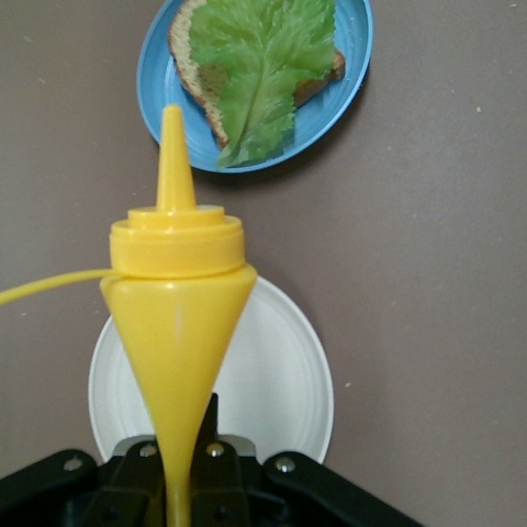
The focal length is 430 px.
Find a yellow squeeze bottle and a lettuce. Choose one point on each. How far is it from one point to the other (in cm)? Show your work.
Yellow squeeze bottle: at (177, 295), depth ≈ 10.6 cm
Lettuce: at (271, 44), depth ≈ 33.4 cm
Difference in the image plane ≈ 18.9 cm
Depth difference = 33.4 - 10.6 = 22.8 cm
Total distance = √(difference in the image plane² + depth difference²) = √(18.9² + 22.8²) = 29.6 cm
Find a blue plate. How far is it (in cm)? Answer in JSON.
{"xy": [159, 88], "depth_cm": 39.0}
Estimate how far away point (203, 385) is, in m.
0.114
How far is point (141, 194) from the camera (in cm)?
39.9
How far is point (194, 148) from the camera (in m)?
0.367
